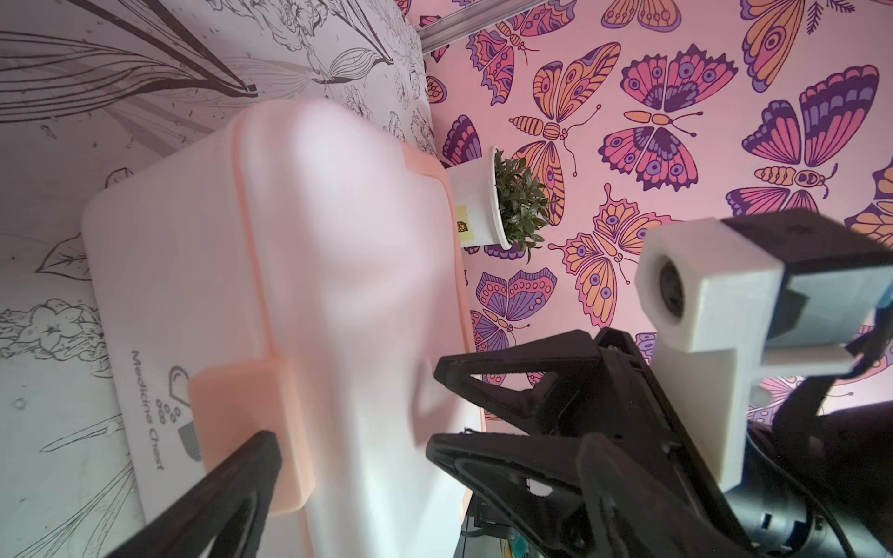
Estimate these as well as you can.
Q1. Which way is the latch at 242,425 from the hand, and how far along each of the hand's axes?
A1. 5.8 centimetres left / 0.6 centimetres up / 0.4 centimetres forward

